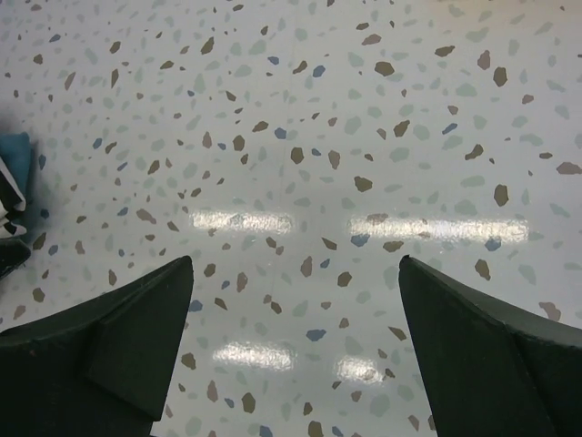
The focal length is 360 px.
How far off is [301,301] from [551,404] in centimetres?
30.4

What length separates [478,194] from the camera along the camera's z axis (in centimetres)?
33.5

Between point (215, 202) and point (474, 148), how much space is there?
0.897 ft

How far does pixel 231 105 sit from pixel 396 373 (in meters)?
0.335

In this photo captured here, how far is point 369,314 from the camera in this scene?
341 mm

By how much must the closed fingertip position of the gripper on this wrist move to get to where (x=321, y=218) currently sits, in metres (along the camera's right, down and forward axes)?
(0.025, -0.024, 0.219)

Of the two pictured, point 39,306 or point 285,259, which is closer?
point 285,259

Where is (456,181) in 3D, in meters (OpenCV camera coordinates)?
(0.152, -0.041, 0.342)

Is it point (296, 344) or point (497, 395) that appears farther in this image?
point (296, 344)

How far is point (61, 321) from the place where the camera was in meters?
0.081

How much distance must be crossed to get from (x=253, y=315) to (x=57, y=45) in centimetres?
47.5

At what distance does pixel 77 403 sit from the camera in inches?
2.85

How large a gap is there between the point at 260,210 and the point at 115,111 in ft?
0.801

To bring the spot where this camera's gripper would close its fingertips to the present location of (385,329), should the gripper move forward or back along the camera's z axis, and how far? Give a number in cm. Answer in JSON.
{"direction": "forward", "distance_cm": 18.6}

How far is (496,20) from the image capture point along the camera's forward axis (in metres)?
0.357

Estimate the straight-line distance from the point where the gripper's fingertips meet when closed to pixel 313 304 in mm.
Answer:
216

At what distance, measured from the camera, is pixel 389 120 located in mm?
367

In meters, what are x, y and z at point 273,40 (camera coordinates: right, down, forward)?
(-0.029, -0.215, 0.416)

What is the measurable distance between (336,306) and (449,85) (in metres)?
0.249

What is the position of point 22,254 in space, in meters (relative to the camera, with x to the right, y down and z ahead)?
(-0.144, 0.016, 0.184)

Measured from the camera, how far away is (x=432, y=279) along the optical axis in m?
0.115

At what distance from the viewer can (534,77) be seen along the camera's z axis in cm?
34.0

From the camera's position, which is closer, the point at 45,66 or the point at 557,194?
the point at 557,194

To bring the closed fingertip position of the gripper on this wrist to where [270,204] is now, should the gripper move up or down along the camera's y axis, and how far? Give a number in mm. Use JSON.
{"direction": "up", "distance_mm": 39}

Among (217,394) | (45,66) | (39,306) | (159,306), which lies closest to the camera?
(159,306)

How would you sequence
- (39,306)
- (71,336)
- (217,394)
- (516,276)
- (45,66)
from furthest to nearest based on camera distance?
(45,66)
(39,306)
(217,394)
(516,276)
(71,336)

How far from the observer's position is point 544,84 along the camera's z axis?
0.336 meters
